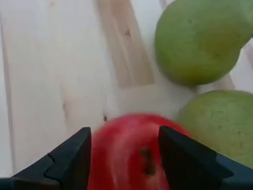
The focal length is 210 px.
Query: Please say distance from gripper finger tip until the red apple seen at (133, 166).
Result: 0.017 m
